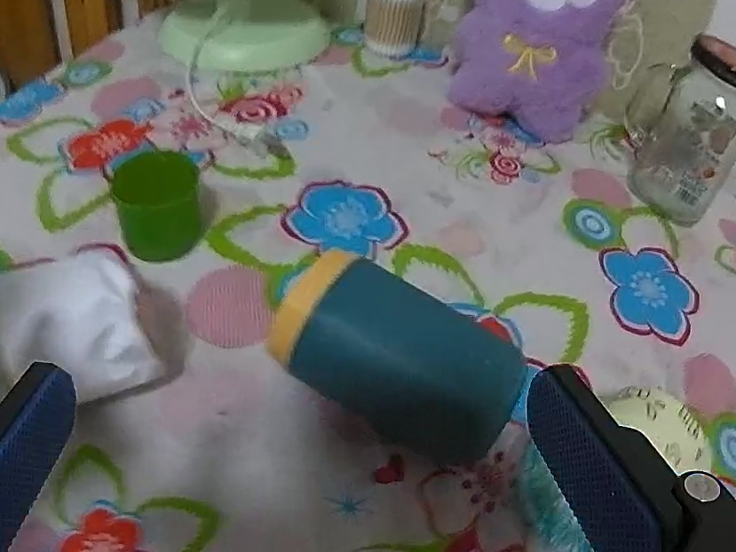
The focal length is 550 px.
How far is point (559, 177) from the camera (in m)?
0.40
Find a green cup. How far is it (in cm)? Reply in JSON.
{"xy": [159, 185], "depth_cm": 32.0}
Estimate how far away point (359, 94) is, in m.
0.47
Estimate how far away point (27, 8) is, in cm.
77.5
